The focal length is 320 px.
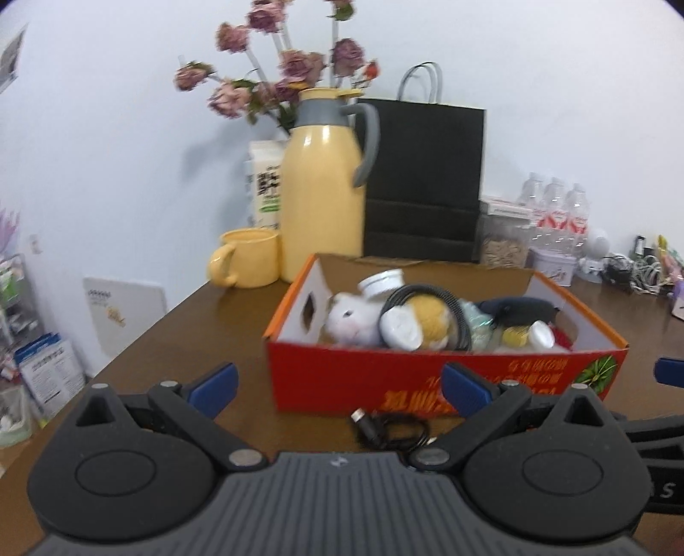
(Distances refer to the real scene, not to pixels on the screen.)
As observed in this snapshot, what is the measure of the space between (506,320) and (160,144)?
884mm

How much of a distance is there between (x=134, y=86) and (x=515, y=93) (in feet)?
3.317

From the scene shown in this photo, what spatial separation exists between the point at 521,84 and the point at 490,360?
0.687 meters

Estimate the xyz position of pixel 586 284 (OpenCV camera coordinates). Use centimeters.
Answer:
(57.7, -0.3, 58.4)

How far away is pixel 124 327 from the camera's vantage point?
94.0 cm

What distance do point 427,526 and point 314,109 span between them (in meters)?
0.499

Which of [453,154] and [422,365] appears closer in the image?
[422,365]

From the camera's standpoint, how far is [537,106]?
0.550m

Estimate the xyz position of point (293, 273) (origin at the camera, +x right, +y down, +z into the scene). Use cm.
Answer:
(-7.3, -2.0, 50.3)

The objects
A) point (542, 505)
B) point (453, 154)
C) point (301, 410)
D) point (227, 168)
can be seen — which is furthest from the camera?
point (227, 168)

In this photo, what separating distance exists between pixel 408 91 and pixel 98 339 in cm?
134.7

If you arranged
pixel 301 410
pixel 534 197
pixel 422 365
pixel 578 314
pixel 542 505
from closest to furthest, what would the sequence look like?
pixel 542 505 → pixel 422 365 → pixel 301 410 → pixel 578 314 → pixel 534 197

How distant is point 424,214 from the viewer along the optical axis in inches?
22.80

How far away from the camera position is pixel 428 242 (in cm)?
59.3

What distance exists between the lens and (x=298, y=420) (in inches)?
9.38

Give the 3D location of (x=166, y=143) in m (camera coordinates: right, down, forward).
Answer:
(-0.466, -0.381, 0.705)

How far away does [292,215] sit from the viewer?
474 mm

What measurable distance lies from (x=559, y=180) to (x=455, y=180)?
11.67 inches

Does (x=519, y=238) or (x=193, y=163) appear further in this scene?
(x=193, y=163)

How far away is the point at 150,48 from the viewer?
60.0cm

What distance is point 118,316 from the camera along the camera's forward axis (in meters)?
0.927

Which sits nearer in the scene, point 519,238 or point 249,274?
point 249,274

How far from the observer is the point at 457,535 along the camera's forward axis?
3.7 cm
